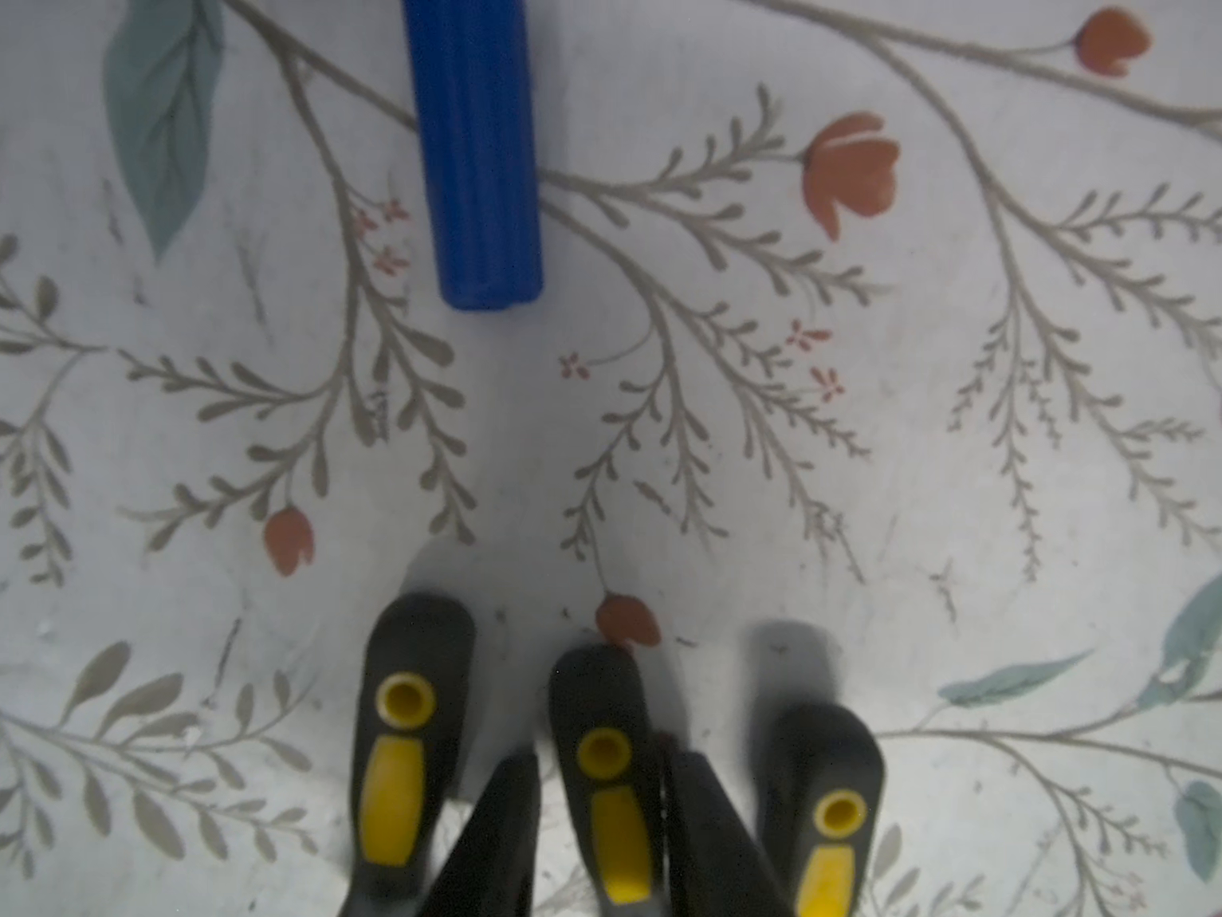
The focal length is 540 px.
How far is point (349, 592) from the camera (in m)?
0.087
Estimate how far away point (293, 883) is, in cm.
9.6
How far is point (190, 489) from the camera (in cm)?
8.3
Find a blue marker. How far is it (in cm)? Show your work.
Pixel: (480, 148)
Edge pixels: (423, 157), (535, 148)
Apparent span = √((535 - 423)² + (157 - 148)²) = 112 px
Actual span ≈ 1.4 cm
Depth = focal length · actual span / apparent span = 540 · 1.4 / 112 = 6.8 cm
